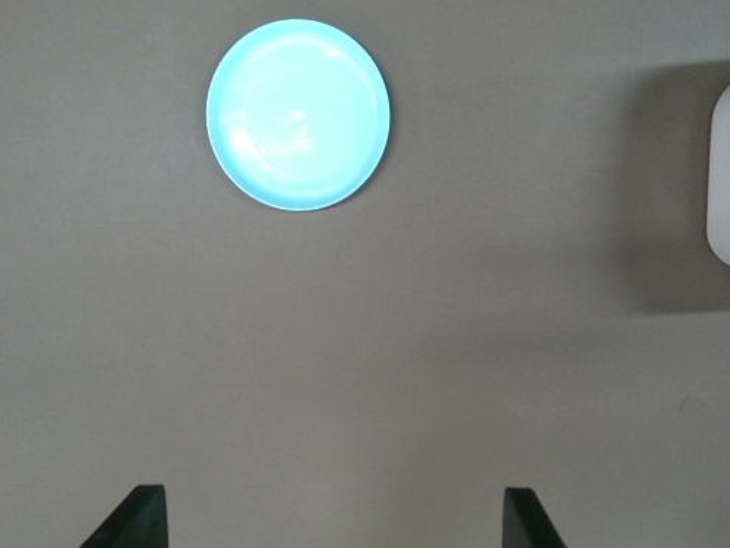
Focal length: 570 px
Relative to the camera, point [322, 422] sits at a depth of twenty-six inches.
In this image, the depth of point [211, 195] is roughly twenty-four inches.
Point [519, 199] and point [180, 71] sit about fifteen inches from each other.
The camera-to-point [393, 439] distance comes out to twenty-six inches.
